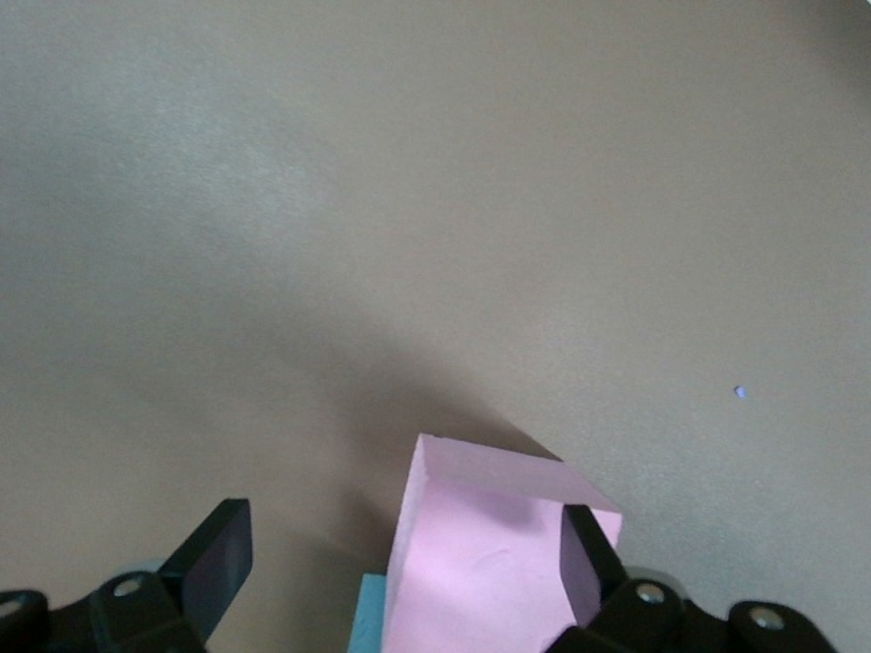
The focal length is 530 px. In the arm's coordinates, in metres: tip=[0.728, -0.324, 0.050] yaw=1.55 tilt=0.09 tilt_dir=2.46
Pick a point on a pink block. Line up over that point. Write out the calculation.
Pink block: pixel (472, 570)
Going straight down, the gripper lands at: (406, 531)
Offset right in the picture ≈ 0.019 m
Offset up in the picture ≈ -0.011 m
Picture right, in the arm's axes = (cos(yaw), sin(yaw)) = (cos(1.55), sin(1.55)) = (0.021, 1.000)
Picture up, in the arm's axes = (-sin(yaw), cos(yaw)) = (-1.000, 0.021)
Move = offset right × picture right + offset up × picture up = 0.019 × (0.021, 1.000) + (-0.011) × (-1.000, 0.021) = (0.011, 0.019) m
Goal = tip + move = (0.728, -0.324) + (0.011, 0.019) = (0.739, -0.305) m
Distance to move = √(0.011² + 0.019²) = 0.022 m
Already lined up (within 0.02 m)? 0.022 ≥ 0.02, so no
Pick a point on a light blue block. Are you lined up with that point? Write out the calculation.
Light blue block: pixel (373, 588)
Going straight down, the gripper lands at: (406, 531)
Offset right in the picture ≈ -0.014 m
Offset up in the picture ≈ -0.040 m
Picture right, in the arm's axes = (cos(yaw), sin(yaw)) = (cos(1.55), sin(1.55)) = (0.021, 1.000)
Picture up, in the arm's axes = (-sin(yaw), cos(yaw)) = (-1.000, 0.021)
Move = offset right × picture right + offset up × picture up = -0.014 × (0.021, 1.000) + (-0.040) × (-1.000, 0.021) = (0.040, -0.015) m
Goal = tip + move = (0.728, -0.324) + (0.040, -0.015) = (0.768, -0.339) m
Distance to move = √(0.040² + (-0.015)²) = 0.043 m
Lined up (within 0.02 m)? 0.043 ≥ 0.02, so no
